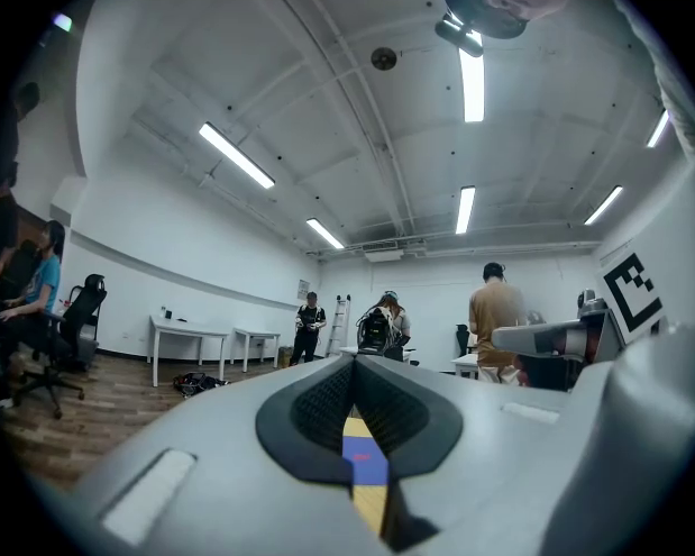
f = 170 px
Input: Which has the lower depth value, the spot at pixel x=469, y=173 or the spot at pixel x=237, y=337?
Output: the spot at pixel x=469, y=173
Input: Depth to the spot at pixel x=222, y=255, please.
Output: ~5.70 m
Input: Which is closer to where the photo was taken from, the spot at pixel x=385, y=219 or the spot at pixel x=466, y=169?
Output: the spot at pixel x=466, y=169
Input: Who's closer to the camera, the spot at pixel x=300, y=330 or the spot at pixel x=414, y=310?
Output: the spot at pixel x=300, y=330
